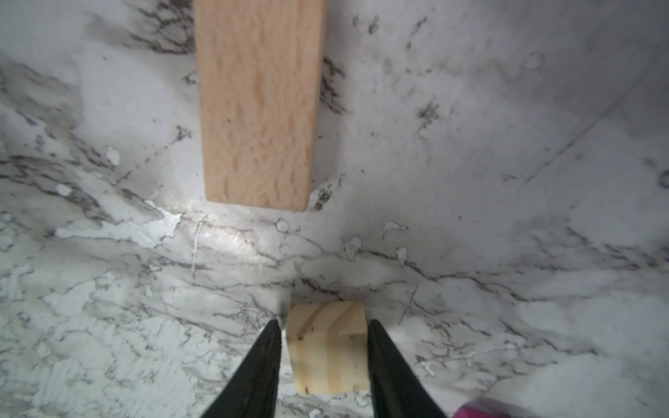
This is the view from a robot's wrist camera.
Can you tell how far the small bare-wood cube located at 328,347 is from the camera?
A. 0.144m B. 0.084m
B.
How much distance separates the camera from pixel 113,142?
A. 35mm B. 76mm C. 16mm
B.
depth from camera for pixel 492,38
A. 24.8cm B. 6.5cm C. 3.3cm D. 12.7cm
B.
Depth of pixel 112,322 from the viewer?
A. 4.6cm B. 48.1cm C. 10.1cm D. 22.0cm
C.
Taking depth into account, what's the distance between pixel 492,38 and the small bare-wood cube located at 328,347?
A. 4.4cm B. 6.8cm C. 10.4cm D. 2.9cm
C.
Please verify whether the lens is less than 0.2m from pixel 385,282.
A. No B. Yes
B.
